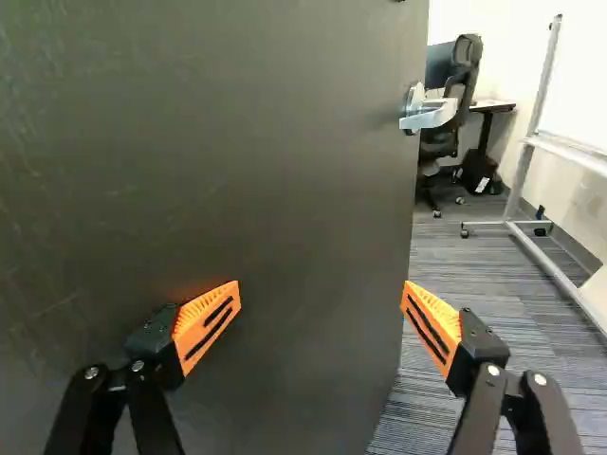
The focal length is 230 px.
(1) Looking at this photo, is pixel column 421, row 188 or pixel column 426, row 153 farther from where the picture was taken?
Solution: pixel column 421, row 188
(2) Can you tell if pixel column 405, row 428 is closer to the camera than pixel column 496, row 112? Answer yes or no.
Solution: yes
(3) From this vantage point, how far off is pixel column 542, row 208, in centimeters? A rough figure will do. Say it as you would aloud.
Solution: one hundred sixty centimetres
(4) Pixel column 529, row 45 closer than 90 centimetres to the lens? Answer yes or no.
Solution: no
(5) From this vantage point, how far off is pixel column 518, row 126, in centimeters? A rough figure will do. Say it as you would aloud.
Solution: one hundred eighty-eight centimetres
